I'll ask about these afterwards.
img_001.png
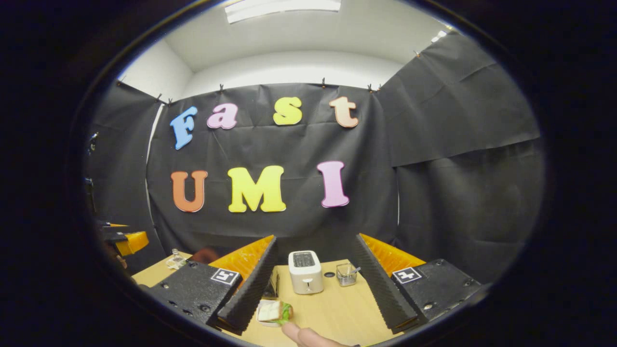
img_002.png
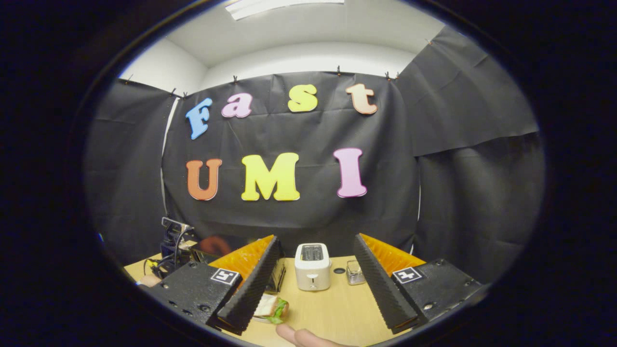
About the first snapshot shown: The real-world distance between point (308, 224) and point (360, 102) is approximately 1.052 m.
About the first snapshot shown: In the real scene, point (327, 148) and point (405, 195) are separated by 0.617 m, point to point.
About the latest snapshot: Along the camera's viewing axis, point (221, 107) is 0.902 m out.
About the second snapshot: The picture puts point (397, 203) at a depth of 0.813 m.
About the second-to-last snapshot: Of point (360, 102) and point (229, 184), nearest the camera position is point (229, 184).
